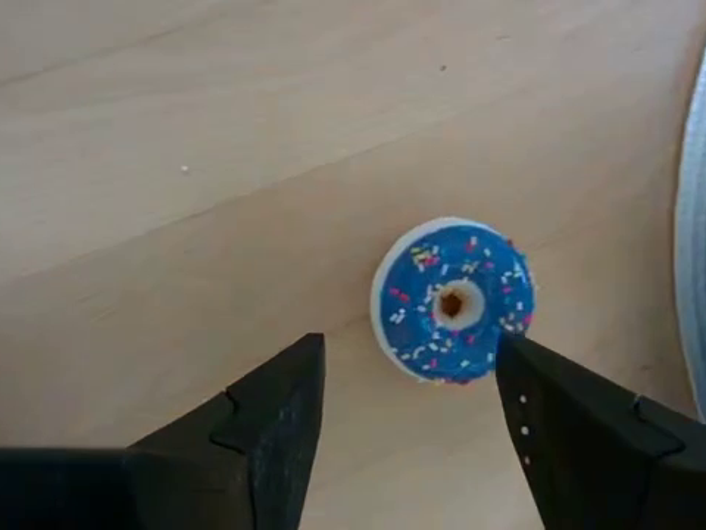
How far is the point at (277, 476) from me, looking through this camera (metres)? 0.069 m
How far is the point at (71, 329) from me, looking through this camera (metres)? 0.125 m
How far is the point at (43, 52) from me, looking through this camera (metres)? 0.116 m
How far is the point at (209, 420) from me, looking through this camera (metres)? 0.065 m
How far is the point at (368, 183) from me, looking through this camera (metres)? 0.139 m
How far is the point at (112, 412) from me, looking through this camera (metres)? 0.130 m
